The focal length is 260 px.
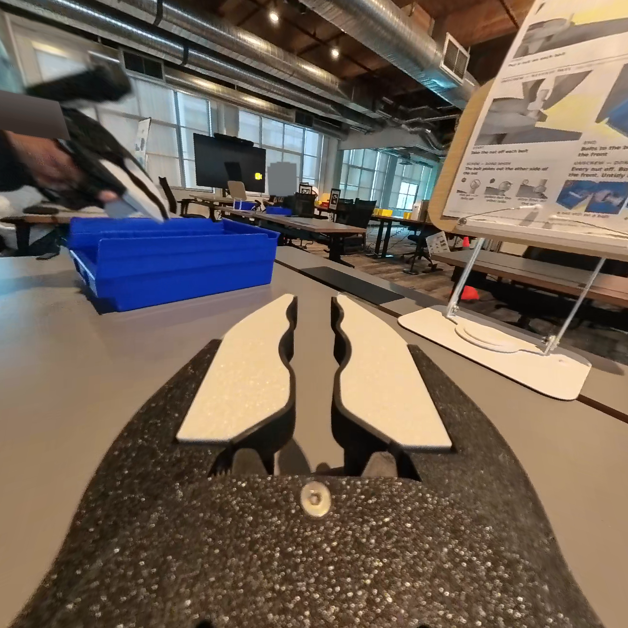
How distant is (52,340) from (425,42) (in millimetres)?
4591

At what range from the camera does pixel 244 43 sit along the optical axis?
3937 millimetres

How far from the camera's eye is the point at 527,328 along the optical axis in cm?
200.4

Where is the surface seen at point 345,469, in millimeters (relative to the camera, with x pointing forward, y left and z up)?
(187, -23, -110)

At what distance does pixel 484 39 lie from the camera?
347.0cm

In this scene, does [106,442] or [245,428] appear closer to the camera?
[245,428]

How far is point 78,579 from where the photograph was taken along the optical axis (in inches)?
1.64

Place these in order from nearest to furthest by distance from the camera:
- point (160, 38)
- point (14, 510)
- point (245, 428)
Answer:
point (245, 428) → point (14, 510) → point (160, 38)

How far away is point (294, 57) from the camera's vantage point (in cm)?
441.3

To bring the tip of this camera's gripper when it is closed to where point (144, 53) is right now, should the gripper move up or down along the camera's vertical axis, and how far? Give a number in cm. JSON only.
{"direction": "up", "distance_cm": 455.9}

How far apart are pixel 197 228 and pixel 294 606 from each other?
2.128 feet

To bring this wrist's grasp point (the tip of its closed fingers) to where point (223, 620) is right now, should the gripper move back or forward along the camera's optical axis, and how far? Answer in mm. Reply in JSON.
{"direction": "back", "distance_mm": 107}

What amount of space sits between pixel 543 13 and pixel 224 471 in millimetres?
666

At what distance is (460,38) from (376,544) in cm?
565.9

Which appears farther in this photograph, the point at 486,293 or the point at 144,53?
the point at 144,53

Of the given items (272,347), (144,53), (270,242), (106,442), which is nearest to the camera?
(272,347)

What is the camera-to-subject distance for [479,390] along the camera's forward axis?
11.24 inches

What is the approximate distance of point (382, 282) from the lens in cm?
64.1

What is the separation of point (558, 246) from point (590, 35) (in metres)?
0.267

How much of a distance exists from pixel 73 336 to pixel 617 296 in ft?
5.713

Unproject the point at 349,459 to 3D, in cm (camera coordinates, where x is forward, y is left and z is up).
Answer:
(19.4, -2.6, -10.7)

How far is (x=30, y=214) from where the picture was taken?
4.404 ft

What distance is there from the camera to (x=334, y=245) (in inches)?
109.80

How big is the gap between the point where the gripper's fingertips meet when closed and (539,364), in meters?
0.363

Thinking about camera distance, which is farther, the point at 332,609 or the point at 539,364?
the point at 539,364

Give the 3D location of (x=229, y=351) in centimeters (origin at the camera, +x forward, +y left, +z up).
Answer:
(8.7, 2.8, -1.2)

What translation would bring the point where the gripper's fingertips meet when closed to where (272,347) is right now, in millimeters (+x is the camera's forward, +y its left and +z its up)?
(-54, 13, -22)
